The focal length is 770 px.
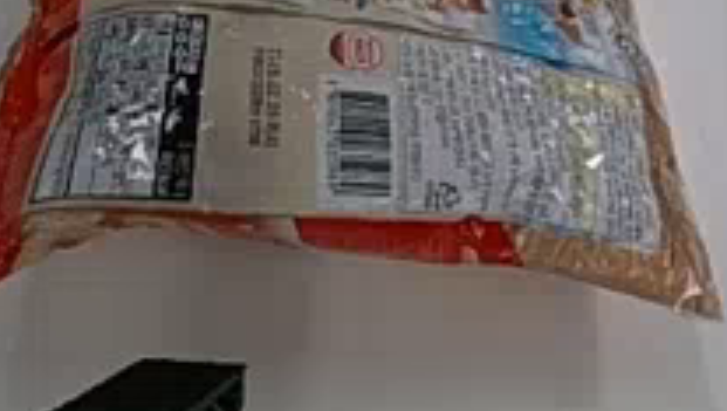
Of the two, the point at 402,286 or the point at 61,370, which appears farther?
the point at 402,286

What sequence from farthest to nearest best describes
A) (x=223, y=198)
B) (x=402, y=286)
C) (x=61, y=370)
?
(x=402, y=286)
(x=61, y=370)
(x=223, y=198)

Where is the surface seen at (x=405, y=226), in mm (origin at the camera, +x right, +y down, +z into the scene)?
(12, 6, 209)

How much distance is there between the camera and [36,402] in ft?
0.743

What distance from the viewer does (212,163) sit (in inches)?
7.92

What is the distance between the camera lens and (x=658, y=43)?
0.341m

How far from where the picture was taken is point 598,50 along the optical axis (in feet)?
0.841

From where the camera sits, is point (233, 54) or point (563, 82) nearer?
point (233, 54)

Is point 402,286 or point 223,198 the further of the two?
point 402,286

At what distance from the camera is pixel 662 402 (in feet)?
0.877

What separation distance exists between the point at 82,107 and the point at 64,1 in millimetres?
43

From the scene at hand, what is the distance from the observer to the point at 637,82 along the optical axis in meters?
0.258

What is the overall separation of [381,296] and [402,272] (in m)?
0.011

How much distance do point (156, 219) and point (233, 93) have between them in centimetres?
3.8

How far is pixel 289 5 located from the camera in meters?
0.228

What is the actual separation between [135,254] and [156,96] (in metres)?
0.060

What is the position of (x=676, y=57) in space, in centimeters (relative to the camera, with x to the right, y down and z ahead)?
(14.8, -7.0, 34.0)

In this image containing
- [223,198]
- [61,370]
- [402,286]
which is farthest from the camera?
[402,286]

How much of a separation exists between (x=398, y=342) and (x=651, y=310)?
0.333 feet

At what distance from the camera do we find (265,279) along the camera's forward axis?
9.97 inches

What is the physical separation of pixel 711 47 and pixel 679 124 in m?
0.058

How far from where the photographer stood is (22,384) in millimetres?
228

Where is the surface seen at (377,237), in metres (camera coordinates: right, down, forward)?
(0.005, 0.008, 0.207)
